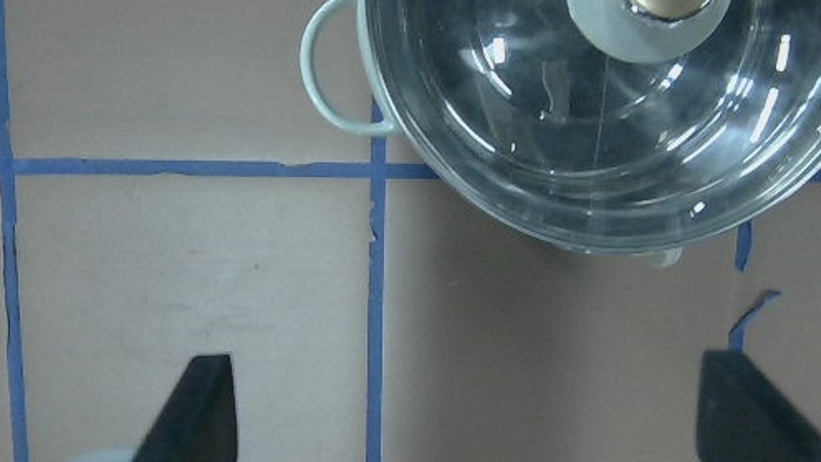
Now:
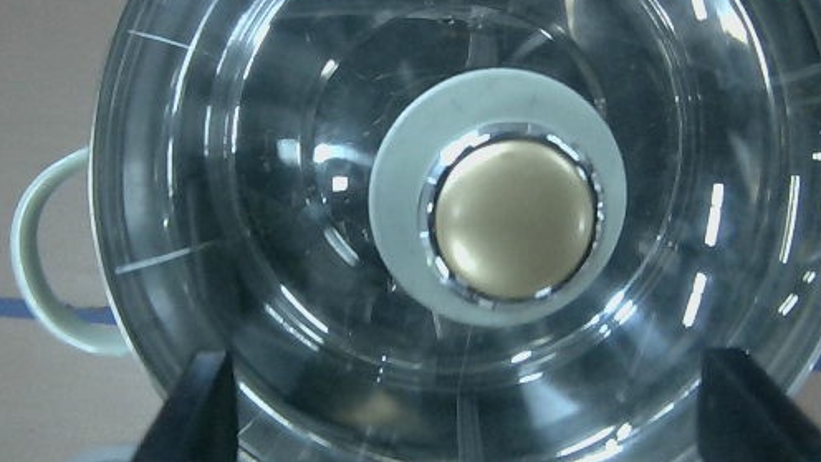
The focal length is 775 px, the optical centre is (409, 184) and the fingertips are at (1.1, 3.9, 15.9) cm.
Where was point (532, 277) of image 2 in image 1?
[687, 3]
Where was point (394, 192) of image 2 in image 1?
out of view
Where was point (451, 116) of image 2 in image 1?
out of view
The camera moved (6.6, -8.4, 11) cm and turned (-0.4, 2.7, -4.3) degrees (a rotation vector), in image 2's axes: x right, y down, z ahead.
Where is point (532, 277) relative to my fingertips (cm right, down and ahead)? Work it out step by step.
Same point in image 1: (687, 3)
Lens distortion: small
Corrected for the turn = (687, 3) rotated by (0.4, -2.7, 4.3) degrees = (660, 20)
Shift in y = 20 - 277 = -257 px
Pixels from centre = 20 - 184 = -164 px
Depth = (focal length * move down - pixels from centre * move ahead) / shift = (775 * (-8.4) - (-164) * 11) / (-257) = (-6510 - (-1804)) / (-257) = -4706 / (-257) = 18.3 cm
Right of the camera = (x - centre x) * depth / focal length = (532 - 409) * 18.3 / 775 = 2.9 cm
Down from the camera = (y - centre y) * depth / focal length = (277 - 184) * 18.3 / 775 = 2.2 cm
Offset = (right, down, depth) - fingertips = (2.9, 2.2, 18.3) - (1.1, 3.9, 15.9) = (1.8, -1.7, 2.4) cm
Between the fingers? no
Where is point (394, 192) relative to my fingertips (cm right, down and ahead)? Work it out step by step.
Same point in image 1: out of view, so can't triangulate
Depth: about 20.2 cm
Right of the camera = (x - centre x) * depth / focal length = (394 - 409) * 20.2 / 775 = -0.4 cm
Down from the camera = (y - centre y) * depth / focal length = (192 - 184) * 20.2 / 775 = 0.2 cm
Offset = (right, down, depth) - fingertips = (-0.4, 0.2, 20.2) - (1.1, 3.9, 15.9) = (-1.5, -3.7, 4.3) cm
Between the fingers? no
